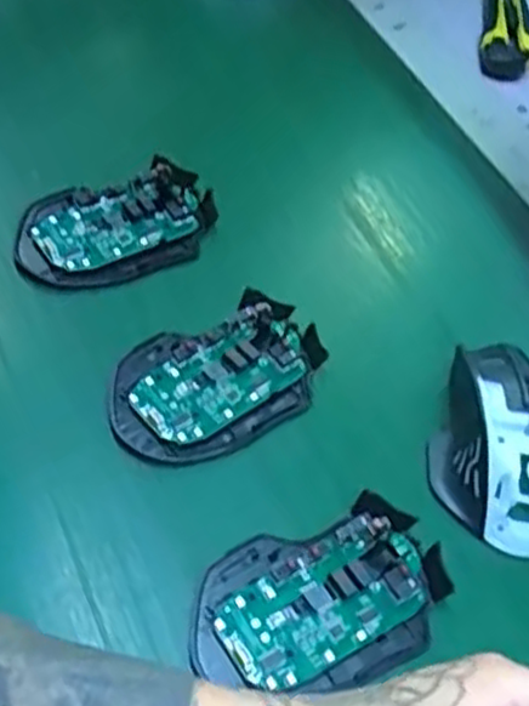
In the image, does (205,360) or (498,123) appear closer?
(205,360)

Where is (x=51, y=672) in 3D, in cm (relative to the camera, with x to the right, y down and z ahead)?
(-6.6, 9.9, 24.5)

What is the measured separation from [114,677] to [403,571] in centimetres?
15.7

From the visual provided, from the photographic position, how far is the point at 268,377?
16.84 inches

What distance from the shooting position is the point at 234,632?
333 millimetres

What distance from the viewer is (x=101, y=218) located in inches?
18.64

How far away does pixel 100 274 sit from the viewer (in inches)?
17.74

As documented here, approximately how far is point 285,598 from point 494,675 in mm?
120

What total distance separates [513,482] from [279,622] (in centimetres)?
13.2

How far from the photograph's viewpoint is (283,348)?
0.43 m

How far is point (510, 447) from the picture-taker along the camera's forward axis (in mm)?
396

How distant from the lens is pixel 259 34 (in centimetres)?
79.8

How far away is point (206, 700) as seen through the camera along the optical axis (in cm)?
23.9

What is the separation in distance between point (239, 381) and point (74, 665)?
0.641ft

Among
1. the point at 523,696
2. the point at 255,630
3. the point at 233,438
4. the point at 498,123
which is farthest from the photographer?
the point at 498,123

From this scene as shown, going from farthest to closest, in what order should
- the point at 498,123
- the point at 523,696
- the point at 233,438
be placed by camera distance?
the point at 498,123
the point at 233,438
the point at 523,696

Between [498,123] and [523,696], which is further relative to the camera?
[498,123]

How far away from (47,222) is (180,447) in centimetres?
16.0

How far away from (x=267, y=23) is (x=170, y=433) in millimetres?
513

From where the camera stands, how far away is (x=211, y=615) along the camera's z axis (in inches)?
13.38

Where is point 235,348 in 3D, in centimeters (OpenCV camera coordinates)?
(-1.5, -0.2, 42.6)

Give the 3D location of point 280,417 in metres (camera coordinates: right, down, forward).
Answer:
(0.008, 0.033, 0.417)
